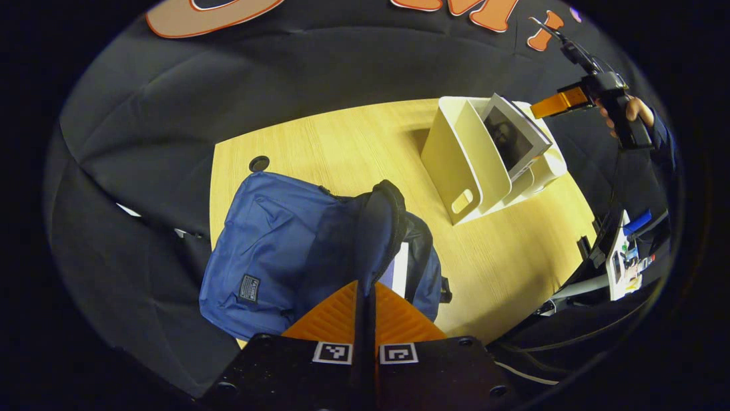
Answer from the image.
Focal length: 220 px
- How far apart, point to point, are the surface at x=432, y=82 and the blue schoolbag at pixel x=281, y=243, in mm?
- roughly 644 millimeters
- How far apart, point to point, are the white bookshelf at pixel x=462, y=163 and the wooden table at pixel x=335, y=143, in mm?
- roughly 331 millimeters
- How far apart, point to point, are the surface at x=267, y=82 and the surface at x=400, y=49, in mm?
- roughly 323 millimeters
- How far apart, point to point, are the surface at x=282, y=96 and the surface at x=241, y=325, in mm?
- roughly 556 millimeters
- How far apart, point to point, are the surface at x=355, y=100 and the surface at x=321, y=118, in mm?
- roughly 117 millimeters
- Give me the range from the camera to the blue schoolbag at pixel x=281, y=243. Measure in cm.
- roughly 30.7 centimeters
